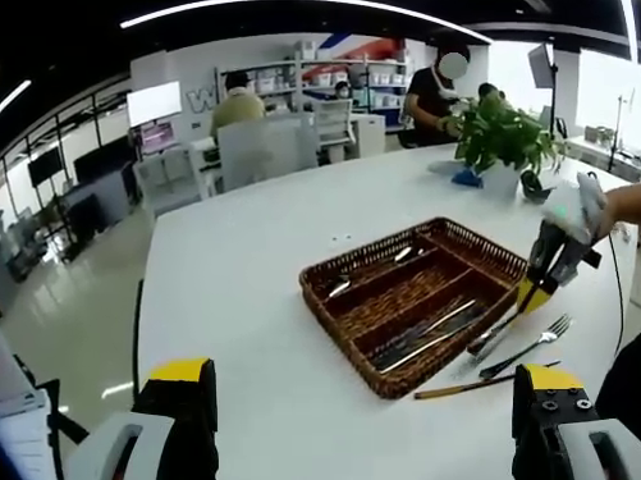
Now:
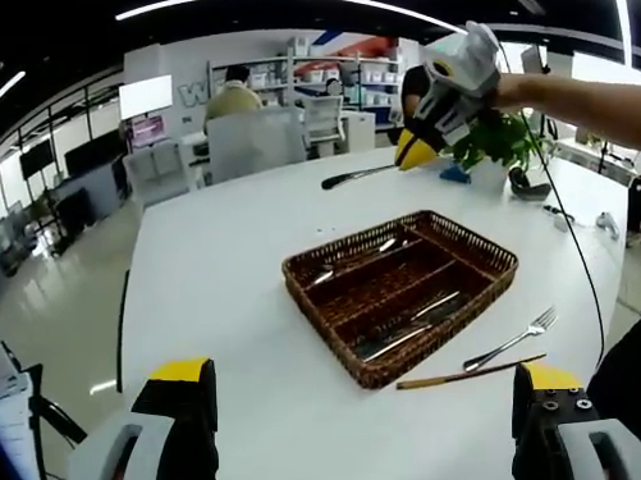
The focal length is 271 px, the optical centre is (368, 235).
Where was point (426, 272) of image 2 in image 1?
[443, 281]
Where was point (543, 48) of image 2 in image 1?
[549, 46]
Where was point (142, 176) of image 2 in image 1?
[152, 181]
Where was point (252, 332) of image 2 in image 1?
[271, 343]
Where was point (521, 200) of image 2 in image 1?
[533, 203]
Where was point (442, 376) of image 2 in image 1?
[459, 386]
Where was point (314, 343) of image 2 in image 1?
[333, 354]
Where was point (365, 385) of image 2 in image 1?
[383, 396]
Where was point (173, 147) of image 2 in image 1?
[183, 153]
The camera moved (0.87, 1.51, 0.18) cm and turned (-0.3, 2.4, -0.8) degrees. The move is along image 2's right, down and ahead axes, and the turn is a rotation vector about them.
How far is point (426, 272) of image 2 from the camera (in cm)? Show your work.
In image 1: (443, 281)
Lens distortion: small
With the camera's turn undone = (443, 281) rotated by (0.3, -2.4, 0.8) degrees = (430, 280)
Shift in y = 280 − 272 = 8 px, too small to triangulate
Depth by eye ≈ 47.9 cm
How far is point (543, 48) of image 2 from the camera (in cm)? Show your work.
In image 1: (549, 46)
Lens distortion: too large to triangulate
Depth by eye ≈ 337.4 cm
